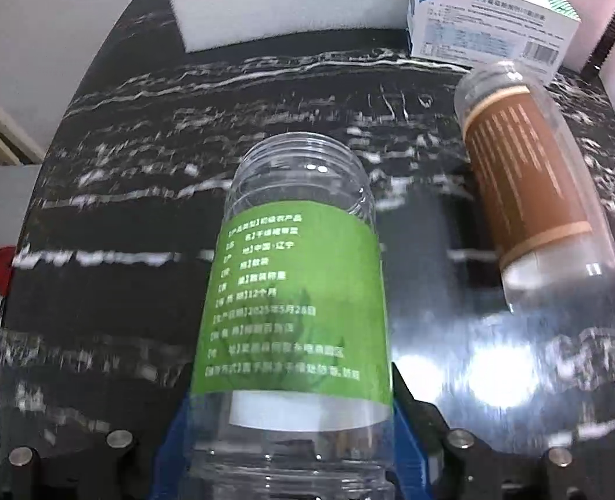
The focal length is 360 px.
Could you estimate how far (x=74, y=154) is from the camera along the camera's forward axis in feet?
0.74

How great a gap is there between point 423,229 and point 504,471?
0.13 m

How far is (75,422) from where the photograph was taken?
151 mm

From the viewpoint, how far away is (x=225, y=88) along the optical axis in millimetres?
233

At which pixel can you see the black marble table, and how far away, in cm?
[182,131], 22.0 cm

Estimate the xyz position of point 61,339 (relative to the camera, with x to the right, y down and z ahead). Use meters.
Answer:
(-0.145, 0.051, 0.170)

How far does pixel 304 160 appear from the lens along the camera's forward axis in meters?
0.12

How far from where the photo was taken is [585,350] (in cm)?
14.9

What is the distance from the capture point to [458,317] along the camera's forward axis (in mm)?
163

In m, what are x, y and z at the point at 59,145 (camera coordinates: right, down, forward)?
(-0.201, -0.090, 0.232)

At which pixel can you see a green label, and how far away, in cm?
(294, 299), 8.5 cm

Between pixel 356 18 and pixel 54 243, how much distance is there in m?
0.28

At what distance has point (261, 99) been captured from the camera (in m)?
0.23

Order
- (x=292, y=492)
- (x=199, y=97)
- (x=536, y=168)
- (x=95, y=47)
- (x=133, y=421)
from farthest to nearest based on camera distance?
(x=95, y=47), (x=199, y=97), (x=133, y=421), (x=536, y=168), (x=292, y=492)

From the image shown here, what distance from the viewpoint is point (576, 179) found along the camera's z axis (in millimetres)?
120

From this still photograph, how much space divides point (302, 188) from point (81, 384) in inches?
6.45

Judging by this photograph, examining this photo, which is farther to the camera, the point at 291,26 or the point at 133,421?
the point at 291,26

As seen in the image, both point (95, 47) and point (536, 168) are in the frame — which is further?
point (95, 47)

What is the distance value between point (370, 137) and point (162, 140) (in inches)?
5.29
